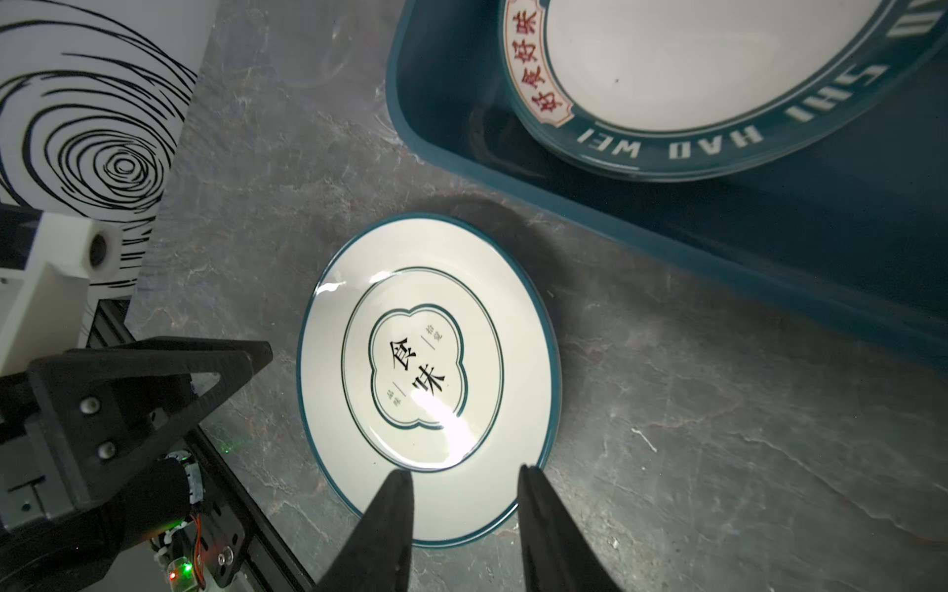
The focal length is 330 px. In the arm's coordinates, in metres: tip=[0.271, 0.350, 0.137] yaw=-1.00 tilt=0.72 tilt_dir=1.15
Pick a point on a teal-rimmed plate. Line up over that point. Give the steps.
Teal-rimmed plate: at (429, 360)
Going straight down, the gripper lands at: (536, 410)
Error right in the picture ≈ -0.078 m
Error up in the picture ≈ 0.023 m
Picture right, in the arm's axes = (cos(yaw), sin(yaw)) = (cos(-1.00), sin(-1.00)) = (0.540, -0.841)
Picture up, in the arm's axes = (-sin(yaw), cos(yaw)) = (0.841, 0.540)
Move = error right × picture right + error up × picture up = -0.078 × (0.540, -0.841) + 0.023 × (0.841, 0.540) = (-0.023, 0.078) m
New position = tip + move = (0.271, 0.350) + (-0.023, 0.078) = (0.248, 0.428) m
Length of the move = √((-0.023)² + 0.078²) = 0.081 m
Already lined up (within 0.02 m)? 0.081 ≥ 0.02, so no
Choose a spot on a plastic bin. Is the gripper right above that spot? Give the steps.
Plastic bin: at (821, 231)
Going straight down, the gripper lands at: (536, 410)
Error right in the picture ≈ 0.132 m
Error up in the picture ≈ 0.083 m
Picture right, in the arm's axes = (cos(yaw), sin(yaw)) = (cos(-1.00), sin(-1.00)) = (0.540, -0.841)
Picture up, in the arm's axes = (-sin(yaw), cos(yaw)) = (0.841, 0.540)
Move = error right × picture right + error up × picture up = 0.132 × (0.540, -0.841) + 0.083 × (0.841, 0.540) = (0.141, -0.066) m
New position = tip + move = (0.271, 0.350) + (0.141, -0.066) = (0.412, 0.284) m
Length of the move = √(0.141² + (-0.066)²) = 0.156 m
Lined up (within 0.02 m)? 0.156 ≥ 0.02, so no
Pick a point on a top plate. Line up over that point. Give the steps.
Top plate: at (673, 89)
Going straight down, the gripper lands at: (536, 410)
Error right in the picture ≈ 0.073 m
Error up in the picture ≈ 0.149 m
Picture right, in the arm's axes = (cos(yaw), sin(yaw)) = (cos(-1.00), sin(-1.00)) = (0.540, -0.841)
Picture up, in the arm's axes = (-sin(yaw), cos(yaw)) = (0.841, 0.540)
Move = error right × picture right + error up × picture up = 0.073 × (0.540, -0.841) + 0.149 × (0.841, 0.540) = (0.165, 0.019) m
New position = tip + move = (0.271, 0.350) + (0.165, 0.019) = (0.436, 0.369) m
Length of the move = √(0.165² + 0.019²) = 0.166 m
Already lined up (within 0.02 m)? 0.166 ≥ 0.02, so no
